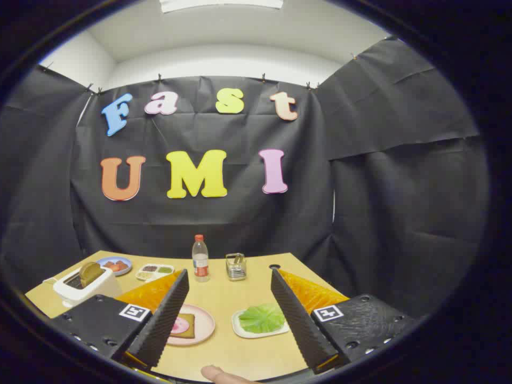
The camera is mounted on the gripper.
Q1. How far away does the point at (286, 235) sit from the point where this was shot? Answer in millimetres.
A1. 1070 millimetres

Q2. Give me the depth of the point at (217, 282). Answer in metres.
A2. 0.598 metres

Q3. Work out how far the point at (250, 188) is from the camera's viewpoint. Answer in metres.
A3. 1.026 metres

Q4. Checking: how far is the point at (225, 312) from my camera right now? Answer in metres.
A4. 0.393 metres

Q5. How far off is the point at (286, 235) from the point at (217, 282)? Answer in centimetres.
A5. 59.6 centimetres

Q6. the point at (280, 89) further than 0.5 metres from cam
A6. yes

